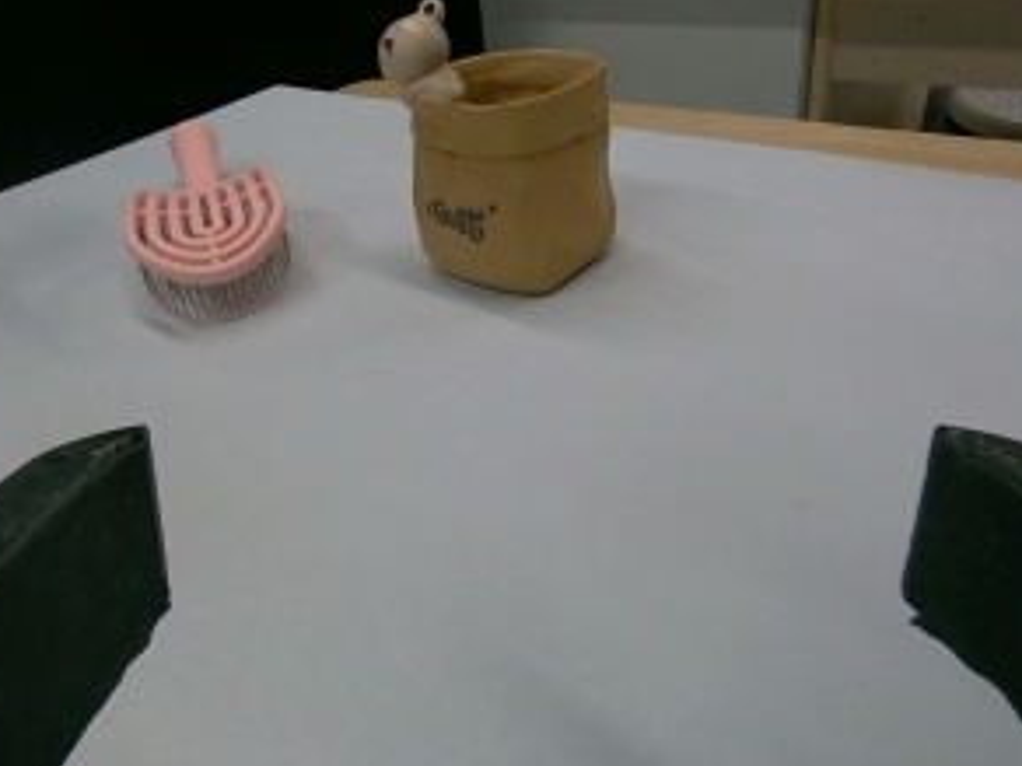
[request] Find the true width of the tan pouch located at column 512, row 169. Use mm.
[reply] Roughly 76 millimetres.
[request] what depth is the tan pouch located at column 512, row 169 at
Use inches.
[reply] Looks like 10.8 inches.
